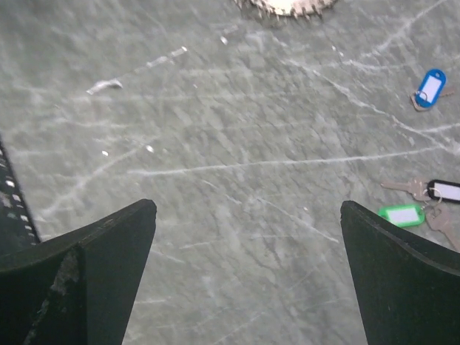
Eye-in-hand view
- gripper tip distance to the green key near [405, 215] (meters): 0.24
